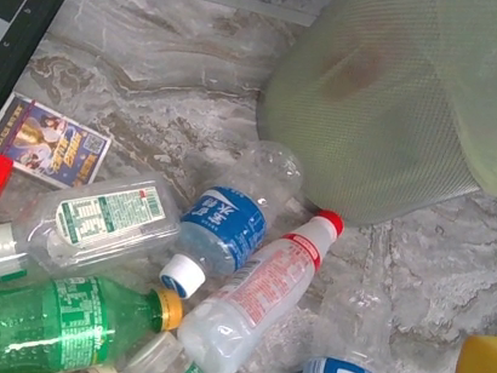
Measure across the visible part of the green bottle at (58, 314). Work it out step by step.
Real size ≈ 5.9 cm
Opposite edges: (53, 280), (68, 371)
Apparent size = sqrt((68 - 53)^2 + (371 - 280)^2) = 92 px
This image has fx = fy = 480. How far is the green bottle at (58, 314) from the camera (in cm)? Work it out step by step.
Distance from the camera = focal length * real size / apparent size = 480 * 5.9 / 92 = 30.8 cm
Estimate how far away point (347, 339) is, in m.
0.45
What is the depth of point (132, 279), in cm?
39.1
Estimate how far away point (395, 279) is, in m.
0.51
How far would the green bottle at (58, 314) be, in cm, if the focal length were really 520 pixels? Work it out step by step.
Distance from the camera = focal length * real size / apparent size = 520 * 5.9 / 92 = 33.3 cm
